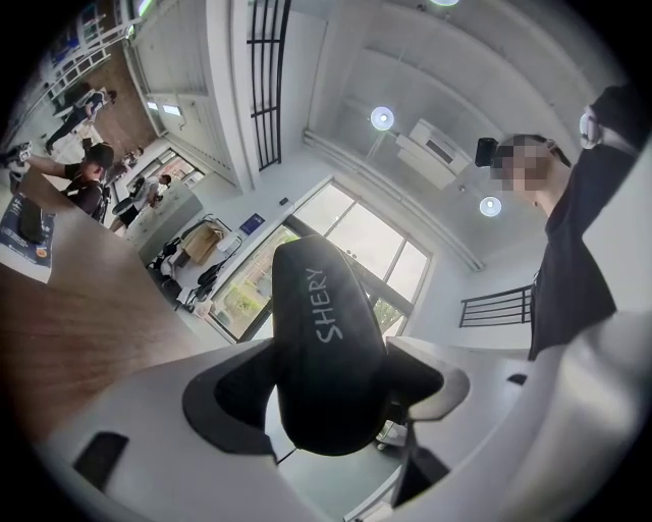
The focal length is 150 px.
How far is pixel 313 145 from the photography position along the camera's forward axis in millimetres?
3714

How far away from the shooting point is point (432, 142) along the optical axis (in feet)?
7.020

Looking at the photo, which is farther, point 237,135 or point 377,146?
point 377,146

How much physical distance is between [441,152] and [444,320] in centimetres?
358.5

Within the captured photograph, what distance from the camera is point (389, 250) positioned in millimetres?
3640

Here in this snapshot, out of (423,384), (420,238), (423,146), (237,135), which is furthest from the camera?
(420,238)

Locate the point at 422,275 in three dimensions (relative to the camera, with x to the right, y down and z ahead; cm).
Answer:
(233.5, 35.3, 353.6)

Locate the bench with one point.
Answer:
[82, 316]

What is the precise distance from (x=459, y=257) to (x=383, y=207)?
8.447ft

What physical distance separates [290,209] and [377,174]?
227.2 centimetres

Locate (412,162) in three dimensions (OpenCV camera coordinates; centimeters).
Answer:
(198.1, -238.9, 306.6)

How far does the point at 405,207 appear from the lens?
3581 mm

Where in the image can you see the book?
(25, 235)

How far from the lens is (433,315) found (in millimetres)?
2974

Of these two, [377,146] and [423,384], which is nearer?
[423,384]

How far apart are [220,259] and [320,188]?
9.381 feet

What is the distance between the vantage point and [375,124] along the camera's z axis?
2646mm

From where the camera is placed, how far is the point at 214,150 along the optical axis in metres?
2.740

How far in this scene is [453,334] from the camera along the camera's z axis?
2.868 meters
